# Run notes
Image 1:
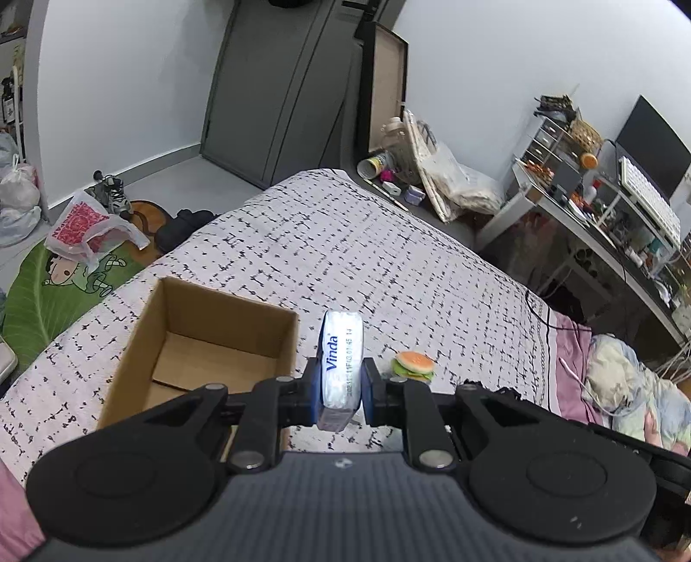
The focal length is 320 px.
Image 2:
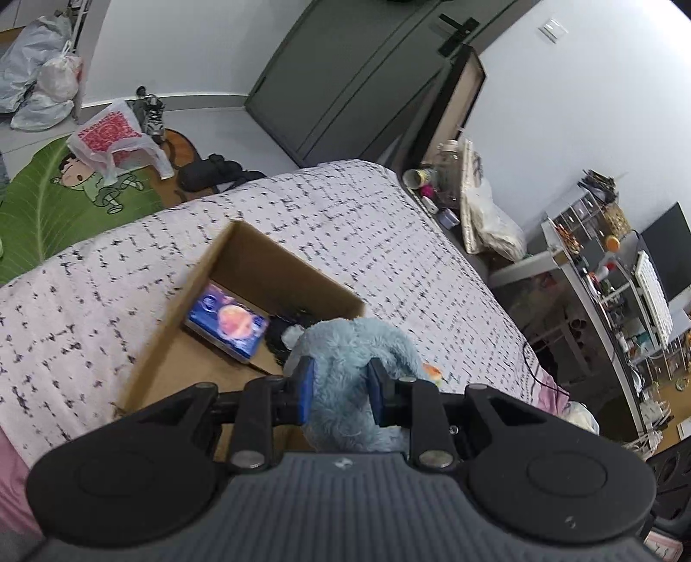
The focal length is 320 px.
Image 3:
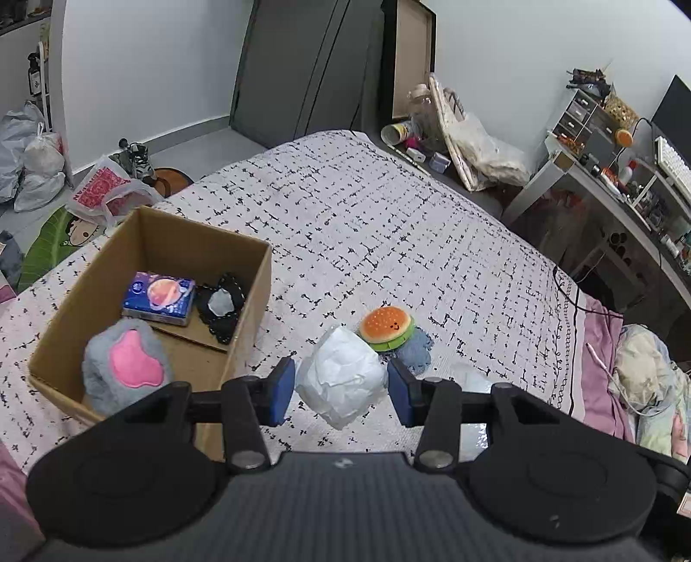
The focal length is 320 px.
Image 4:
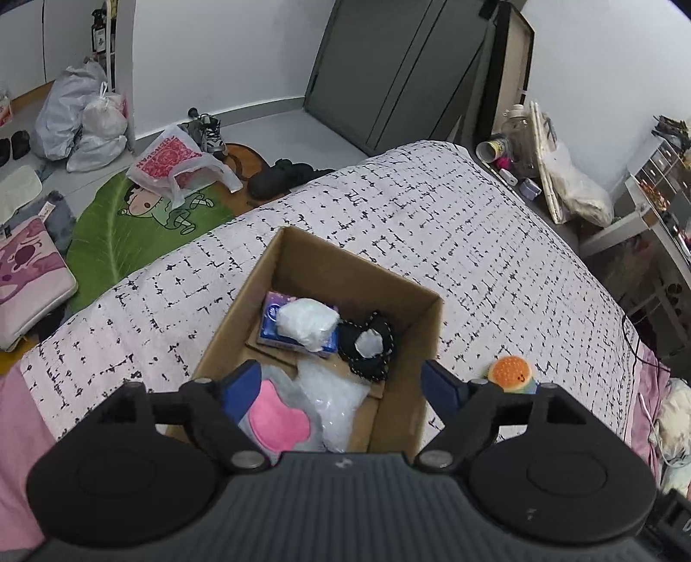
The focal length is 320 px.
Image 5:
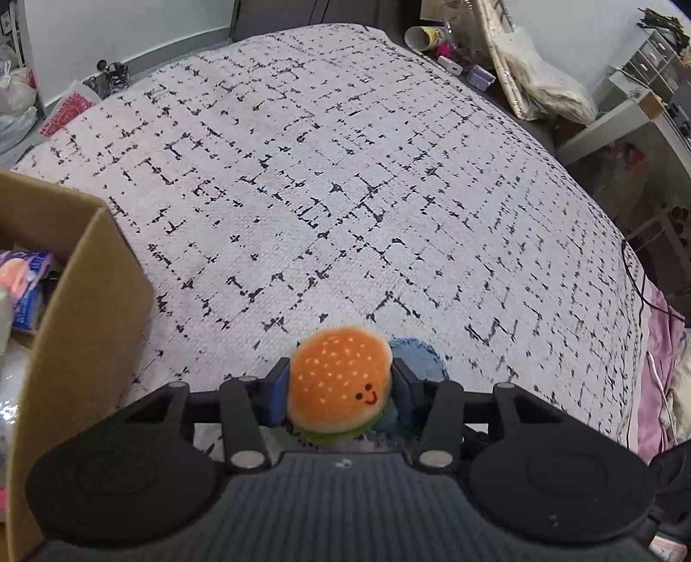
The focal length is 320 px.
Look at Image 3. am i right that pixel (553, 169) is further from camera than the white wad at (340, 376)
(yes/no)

yes

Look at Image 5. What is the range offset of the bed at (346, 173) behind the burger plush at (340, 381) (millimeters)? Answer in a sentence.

It's 129 millimetres deeper.

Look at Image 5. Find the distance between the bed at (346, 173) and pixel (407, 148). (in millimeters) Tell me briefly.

Just about 85 millimetres.

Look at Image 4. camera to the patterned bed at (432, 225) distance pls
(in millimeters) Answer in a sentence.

It's about 468 millimetres away.

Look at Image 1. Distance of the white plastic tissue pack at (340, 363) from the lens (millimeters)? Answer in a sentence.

I'd say 140 millimetres.

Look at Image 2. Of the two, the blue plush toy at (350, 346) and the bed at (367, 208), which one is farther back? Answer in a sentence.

It's the bed.

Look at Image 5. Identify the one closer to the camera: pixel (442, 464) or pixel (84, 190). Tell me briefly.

Closer: pixel (442, 464)

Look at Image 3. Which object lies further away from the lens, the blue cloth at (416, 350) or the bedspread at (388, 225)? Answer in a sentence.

The bedspread is farther.

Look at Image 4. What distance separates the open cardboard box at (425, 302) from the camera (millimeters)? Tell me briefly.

About 281 millimetres from the camera.

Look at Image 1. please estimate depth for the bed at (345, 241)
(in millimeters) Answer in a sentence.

I'd estimate 598 millimetres.

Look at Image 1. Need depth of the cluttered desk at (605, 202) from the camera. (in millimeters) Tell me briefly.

Depth: 775 millimetres.

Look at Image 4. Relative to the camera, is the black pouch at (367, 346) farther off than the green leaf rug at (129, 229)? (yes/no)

no

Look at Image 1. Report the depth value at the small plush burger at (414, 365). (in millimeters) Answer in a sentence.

The camera is 374 millimetres from the small plush burger at (414, 365).

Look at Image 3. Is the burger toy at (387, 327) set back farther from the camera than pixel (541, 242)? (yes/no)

no

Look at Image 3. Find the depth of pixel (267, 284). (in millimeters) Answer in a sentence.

The depth is 306 millimetres.

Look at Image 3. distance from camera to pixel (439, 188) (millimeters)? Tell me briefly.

Estimated at 659 millimetres.

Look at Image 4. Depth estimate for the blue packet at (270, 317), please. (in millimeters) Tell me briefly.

Approximately 287 millimetres.

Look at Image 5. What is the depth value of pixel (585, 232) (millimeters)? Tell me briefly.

Depth: 332 millimetres.

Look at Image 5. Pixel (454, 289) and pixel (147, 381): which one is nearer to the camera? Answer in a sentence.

Pixel (147, 381) is the nearer one.

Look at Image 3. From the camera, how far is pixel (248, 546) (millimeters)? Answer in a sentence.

I'd say 37 millimetres.

